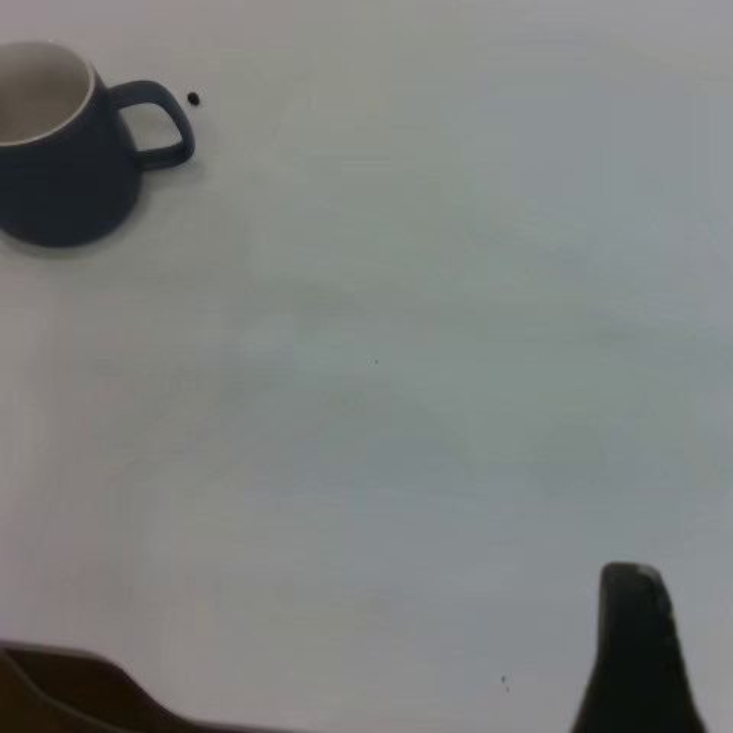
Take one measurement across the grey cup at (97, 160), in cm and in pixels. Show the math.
Physical span ≈ 10.0 cm
Edge pixels: (97, 72), (97, 240)
Span in pixels = 240 - 72 = 168 px
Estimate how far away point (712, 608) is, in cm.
46.9
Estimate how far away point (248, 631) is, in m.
0.453
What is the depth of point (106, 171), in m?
0.523
